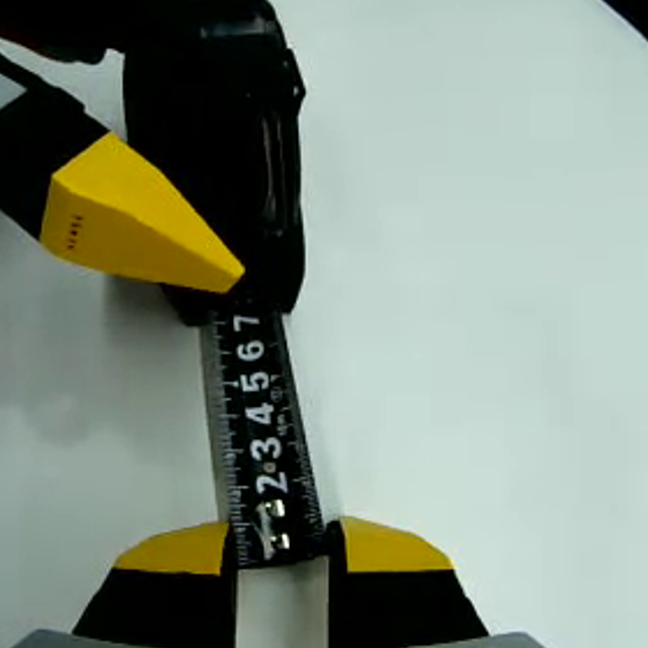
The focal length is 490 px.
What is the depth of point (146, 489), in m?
0.135
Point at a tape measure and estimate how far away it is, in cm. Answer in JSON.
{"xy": [260, 447], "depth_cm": 11.6}
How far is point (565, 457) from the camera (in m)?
0.131
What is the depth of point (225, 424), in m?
0.122
